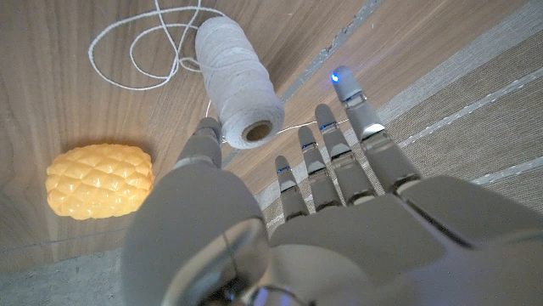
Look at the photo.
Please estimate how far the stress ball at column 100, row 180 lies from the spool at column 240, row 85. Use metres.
That's roughly 0.196 metres.

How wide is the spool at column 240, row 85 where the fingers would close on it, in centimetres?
Somewhere near 4.9 centimetres.

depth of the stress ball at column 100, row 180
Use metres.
Somewhere near 0.207 metres.

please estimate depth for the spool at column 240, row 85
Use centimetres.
13.2 centimetres, roughly.

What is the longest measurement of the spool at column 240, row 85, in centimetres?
10.5 centimetres or so.

